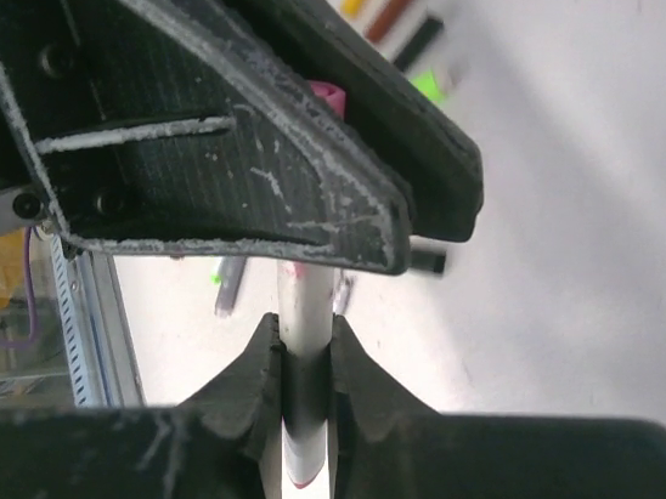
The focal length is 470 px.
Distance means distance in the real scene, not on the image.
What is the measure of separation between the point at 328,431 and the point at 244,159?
7.5cm

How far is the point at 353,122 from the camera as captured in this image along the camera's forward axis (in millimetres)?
79

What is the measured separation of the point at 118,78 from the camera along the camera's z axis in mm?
88

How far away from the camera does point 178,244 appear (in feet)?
0.288

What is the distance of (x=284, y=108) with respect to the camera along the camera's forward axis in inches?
2.62

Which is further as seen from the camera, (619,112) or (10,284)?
(10,284)

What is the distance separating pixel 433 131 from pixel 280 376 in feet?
0.190

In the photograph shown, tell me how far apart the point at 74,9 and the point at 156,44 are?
0.025 m

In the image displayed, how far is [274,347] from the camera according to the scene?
0.111 meters

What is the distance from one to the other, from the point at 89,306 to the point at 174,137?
17.65 inches

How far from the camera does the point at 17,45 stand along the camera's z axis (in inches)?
3.44

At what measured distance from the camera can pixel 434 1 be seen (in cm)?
26.7

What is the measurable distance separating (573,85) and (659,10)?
39 millimetres

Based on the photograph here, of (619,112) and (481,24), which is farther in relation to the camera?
(481,24)

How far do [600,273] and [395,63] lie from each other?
15.2 cm

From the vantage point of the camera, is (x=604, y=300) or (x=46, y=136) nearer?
(x=46, y=136)

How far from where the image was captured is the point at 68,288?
0.491 m

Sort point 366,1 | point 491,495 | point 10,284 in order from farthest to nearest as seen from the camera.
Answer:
point 10,284, point 366,1, point 491,495

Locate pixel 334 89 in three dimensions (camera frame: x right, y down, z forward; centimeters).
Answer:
(0.0, -2.6, 7.8)

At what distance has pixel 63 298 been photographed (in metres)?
0.499

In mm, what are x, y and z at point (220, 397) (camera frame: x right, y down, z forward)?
(-20, 26, 81)

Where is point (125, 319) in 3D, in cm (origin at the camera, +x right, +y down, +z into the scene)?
(-19.1, 6.5, 42.3)

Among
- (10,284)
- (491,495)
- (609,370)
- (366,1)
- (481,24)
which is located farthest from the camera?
(10,284)
